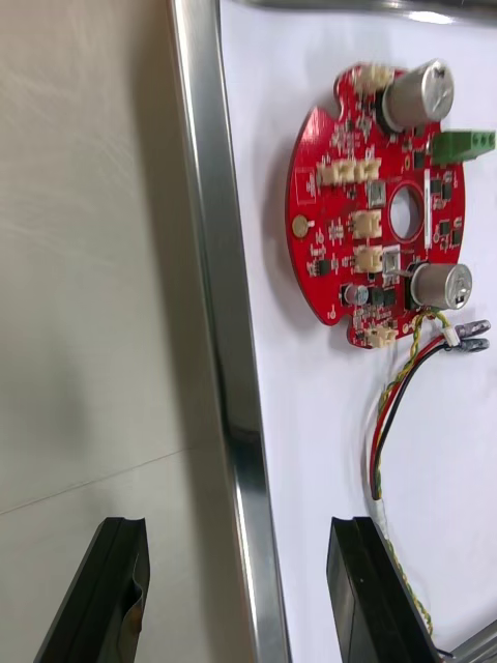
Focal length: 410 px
### Which of pixel <322, 412> and the bench @ <93, 311> is at the front, depth-wise? Reply in plain English.
The bench @ <93, 311> is the nearer one.

### Which of pixel <105, 471> and pixel <31, 52> is at the front, depth-wise? Reply in plain English.
Pixel <31, 52> is the nearer one.

### Which of pixel <25, 119> and pixel <178, 599> is at the front, depth-wise? Reply in plain English.
Pixel <25, 119> is the nearer one.

### Depth to pixel <324, 63>, please. Reply in plain English.
It's 13.4 cm away.

### how far away is pixel <238, 179> from the camera in this shot
Reply in plain English.
The camera is 12.9 cm from pixel <238, 179>.

### Give me the direct distance from the bench @ <93, 311> to pixel <178, 599>. Reply in plain English.
Somewhere around 11.0 cm.

### Based on this photo, what's the distance between pixel <105, 471> and pixel <238, 179>? Reply in plain English.
~10.1 cm

